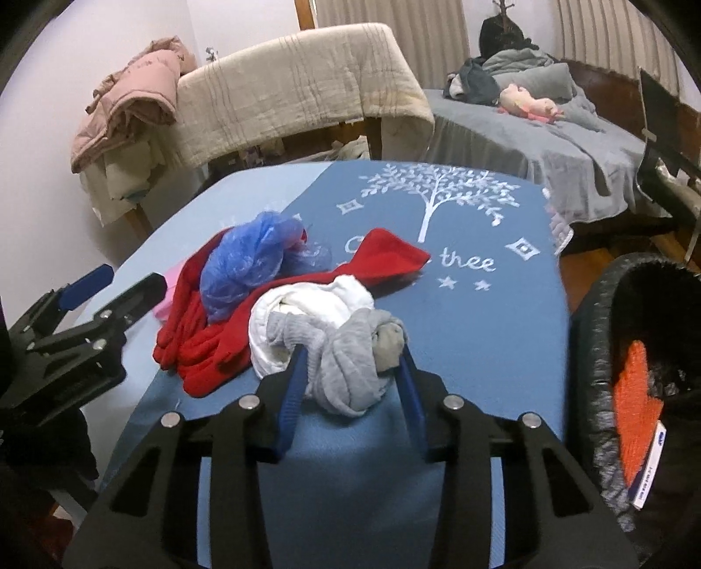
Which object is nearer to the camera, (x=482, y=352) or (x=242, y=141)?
(x=482, y=352)

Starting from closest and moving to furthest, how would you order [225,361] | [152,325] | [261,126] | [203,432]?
[203,432] < [225,361] < [152,325] < [261,126]

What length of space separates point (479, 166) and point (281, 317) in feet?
3.009

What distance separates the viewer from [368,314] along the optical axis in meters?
0.125

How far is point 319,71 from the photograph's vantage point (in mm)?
487

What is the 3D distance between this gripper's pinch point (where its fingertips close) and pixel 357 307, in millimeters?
35

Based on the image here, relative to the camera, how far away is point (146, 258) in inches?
12.55

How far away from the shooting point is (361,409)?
0.373ft

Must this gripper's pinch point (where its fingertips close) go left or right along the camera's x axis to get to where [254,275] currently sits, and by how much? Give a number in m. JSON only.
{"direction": "left", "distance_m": 0.063}

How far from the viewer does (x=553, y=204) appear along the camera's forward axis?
2.095ft

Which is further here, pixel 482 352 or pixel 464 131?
pixel 464 131

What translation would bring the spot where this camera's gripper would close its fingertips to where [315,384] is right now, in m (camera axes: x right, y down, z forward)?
(-0.018, 0.008, -0.014)

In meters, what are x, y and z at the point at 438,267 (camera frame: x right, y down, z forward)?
(0.069, -0.015, 0.207)

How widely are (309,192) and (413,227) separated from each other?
0.163m

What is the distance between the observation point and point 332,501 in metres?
0.103

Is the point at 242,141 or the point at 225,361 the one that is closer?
the point at 225,361

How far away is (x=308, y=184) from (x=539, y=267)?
1.018 ft

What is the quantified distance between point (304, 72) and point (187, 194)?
1.450 metres

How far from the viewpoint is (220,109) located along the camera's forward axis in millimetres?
510

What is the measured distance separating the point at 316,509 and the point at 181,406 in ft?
0.383

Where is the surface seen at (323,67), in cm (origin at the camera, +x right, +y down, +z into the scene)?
(-6.6, -52.5, 48.1)

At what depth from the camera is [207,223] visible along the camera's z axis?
341mm

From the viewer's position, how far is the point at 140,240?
757 millimetres

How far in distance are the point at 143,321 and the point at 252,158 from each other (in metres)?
2.335

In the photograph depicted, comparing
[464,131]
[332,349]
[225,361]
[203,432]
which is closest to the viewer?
[203,432]

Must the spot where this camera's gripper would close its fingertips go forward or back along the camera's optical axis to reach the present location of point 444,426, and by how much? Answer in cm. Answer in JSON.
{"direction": "back", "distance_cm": 6.2}

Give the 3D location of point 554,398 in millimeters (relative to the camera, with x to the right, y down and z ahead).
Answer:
(121, 67, 116)
